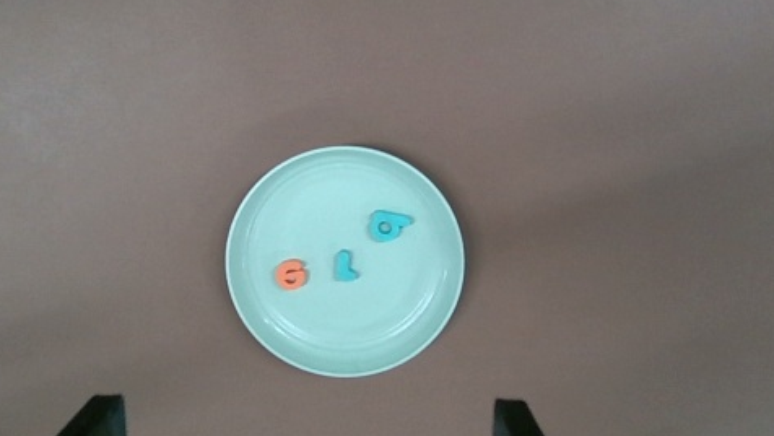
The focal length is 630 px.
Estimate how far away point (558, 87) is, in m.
0.52
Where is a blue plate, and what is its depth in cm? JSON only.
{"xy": [343, 246], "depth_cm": 54.2}
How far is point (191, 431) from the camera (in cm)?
57.9
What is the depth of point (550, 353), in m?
0.56
